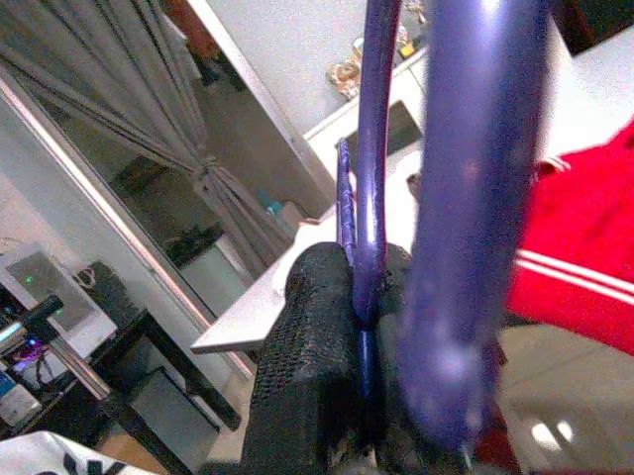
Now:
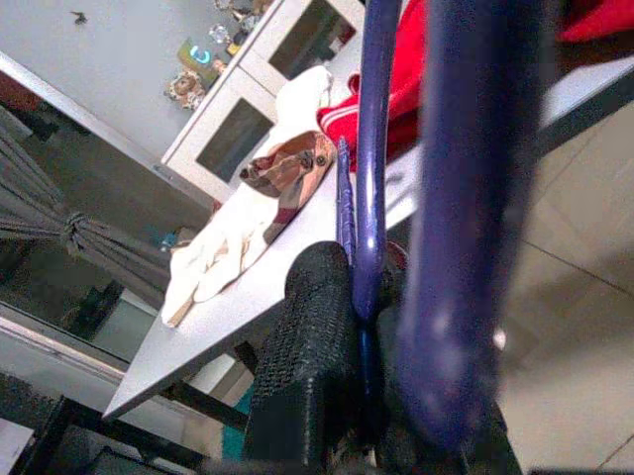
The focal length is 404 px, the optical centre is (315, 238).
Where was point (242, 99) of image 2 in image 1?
[400, 101]
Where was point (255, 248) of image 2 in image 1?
hidden
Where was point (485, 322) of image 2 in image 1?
on the gripper
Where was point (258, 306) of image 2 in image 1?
hidden
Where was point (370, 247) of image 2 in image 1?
moved
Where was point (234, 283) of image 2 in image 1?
hidden
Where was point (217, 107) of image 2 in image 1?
hidden
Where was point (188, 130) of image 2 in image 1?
[339, 115]
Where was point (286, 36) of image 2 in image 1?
hidden
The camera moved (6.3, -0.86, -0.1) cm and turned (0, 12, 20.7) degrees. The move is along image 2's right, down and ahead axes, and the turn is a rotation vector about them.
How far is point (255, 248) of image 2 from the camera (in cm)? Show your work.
Same point in image 1: hidden, so can't triangulate
Depth by eye ≈ 47.6 cm
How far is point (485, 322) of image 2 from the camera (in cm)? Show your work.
Same point in image 1: it moves with the camera, so can't triangulate
Depth by eye ≈ 6.1 cm
